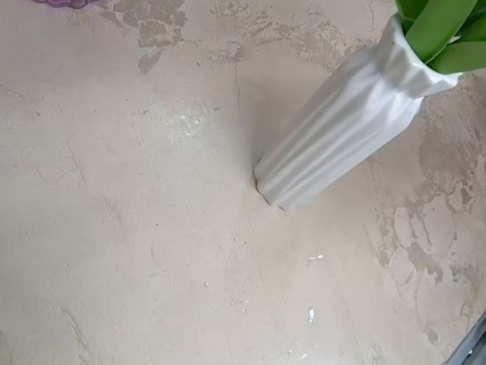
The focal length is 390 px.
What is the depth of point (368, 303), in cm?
36.5
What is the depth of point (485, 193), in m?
0.499
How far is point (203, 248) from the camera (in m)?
0.322
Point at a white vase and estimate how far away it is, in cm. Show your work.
Location: (366, 103)
Opposite edges: (319, 88), (375, 150)
Apparent size = √((375 - 319)² + (150 - 88)²) = 84 px
True size ≈ 5.5 cm
Depth = focal length × true size / apparent size = 390 × 5.5 / 84 = 25.5 cm
